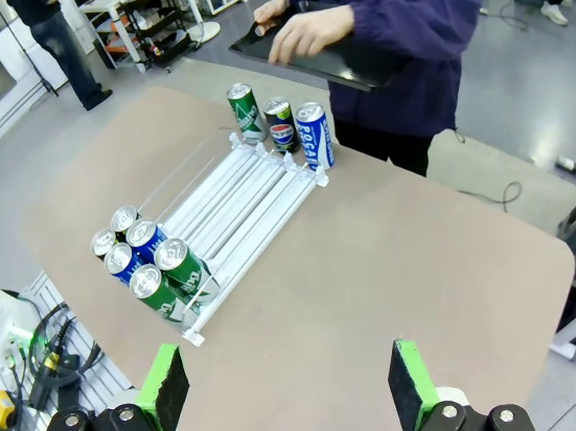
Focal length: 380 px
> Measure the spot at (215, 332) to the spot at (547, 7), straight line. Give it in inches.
They're about 142 in apart.
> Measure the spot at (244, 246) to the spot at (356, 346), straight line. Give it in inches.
They're about 10 in apart.
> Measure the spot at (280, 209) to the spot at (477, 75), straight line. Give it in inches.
They're about 81 in apart.
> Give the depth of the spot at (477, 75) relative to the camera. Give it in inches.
83 in, roughly.
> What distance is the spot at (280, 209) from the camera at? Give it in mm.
Maybe 685 mm.
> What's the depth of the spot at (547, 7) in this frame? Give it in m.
2.40 m or so.
